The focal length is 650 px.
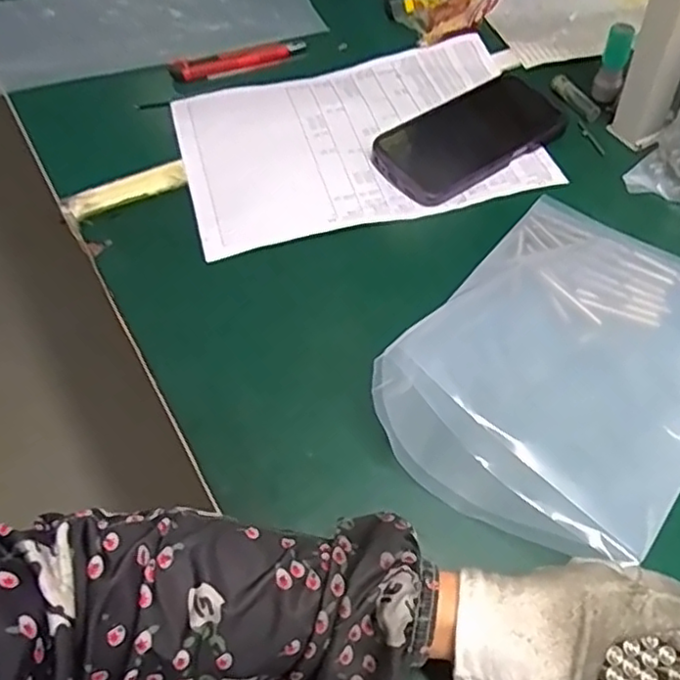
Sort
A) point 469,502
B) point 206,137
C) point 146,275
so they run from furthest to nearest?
point 206,137
point 146,275
point 469,502

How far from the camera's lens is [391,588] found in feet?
0.87

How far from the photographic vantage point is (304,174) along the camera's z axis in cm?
54.7

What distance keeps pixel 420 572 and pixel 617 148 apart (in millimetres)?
445

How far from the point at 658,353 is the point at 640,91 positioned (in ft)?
0.81

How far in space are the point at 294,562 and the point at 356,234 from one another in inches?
11.54

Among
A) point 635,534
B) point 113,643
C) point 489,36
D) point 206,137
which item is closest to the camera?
point 113,643

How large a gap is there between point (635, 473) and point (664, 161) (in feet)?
1.04

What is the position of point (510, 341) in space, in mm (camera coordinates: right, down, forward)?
(101, 1, 381)

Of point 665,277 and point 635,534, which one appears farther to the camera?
point 665,277

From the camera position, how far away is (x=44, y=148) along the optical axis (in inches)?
29.04

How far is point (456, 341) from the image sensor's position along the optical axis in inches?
14.20

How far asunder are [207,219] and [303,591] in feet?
1.11

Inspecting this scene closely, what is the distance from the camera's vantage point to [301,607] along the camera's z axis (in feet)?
0.89

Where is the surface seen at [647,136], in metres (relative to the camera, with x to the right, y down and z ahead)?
(0.263, -0.173, 0.558)

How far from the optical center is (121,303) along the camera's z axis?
48.5cm

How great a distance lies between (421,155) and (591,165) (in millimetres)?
149

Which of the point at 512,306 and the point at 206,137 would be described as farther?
the point at 206,137

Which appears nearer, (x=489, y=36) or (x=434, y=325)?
(x=434, y=325)

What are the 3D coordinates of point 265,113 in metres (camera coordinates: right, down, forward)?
(-0.064, -0.198, 0.615)

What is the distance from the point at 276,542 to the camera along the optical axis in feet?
0.96

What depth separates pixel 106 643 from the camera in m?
0.26

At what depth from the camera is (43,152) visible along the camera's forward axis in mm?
743
